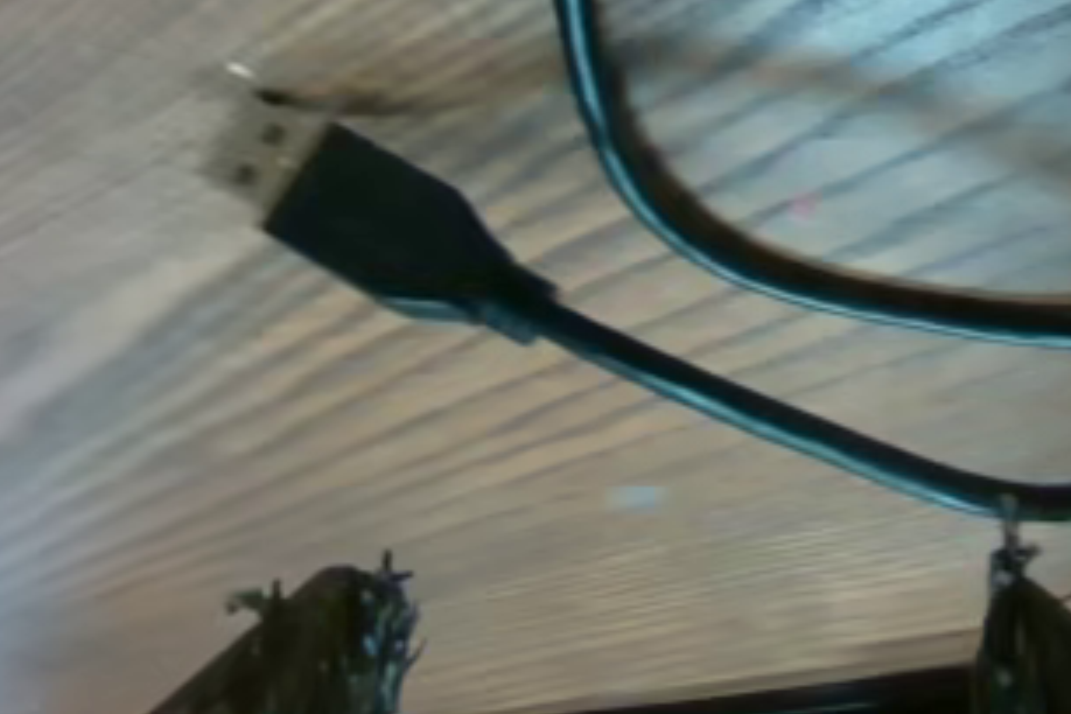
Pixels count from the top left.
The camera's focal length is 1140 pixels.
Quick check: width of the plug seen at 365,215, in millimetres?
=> 16 millimetres
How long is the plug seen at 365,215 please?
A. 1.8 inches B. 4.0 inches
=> A
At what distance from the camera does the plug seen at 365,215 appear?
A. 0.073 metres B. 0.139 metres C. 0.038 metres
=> B
